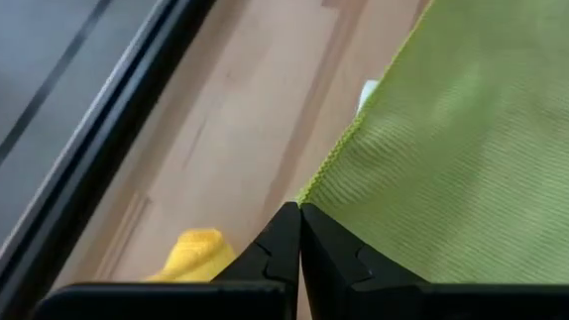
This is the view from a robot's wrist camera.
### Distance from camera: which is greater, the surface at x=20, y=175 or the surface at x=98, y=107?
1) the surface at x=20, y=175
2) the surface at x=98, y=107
1

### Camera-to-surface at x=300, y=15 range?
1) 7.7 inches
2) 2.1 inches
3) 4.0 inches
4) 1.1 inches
1

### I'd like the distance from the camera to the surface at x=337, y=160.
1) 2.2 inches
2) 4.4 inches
2

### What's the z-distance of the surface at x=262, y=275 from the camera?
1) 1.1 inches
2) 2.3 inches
2

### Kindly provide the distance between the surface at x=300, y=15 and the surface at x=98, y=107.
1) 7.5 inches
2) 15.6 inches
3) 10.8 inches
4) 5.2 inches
4

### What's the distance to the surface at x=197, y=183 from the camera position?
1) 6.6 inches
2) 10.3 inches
1

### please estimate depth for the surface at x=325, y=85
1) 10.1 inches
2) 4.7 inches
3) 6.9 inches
3

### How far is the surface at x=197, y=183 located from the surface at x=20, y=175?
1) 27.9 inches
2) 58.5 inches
2

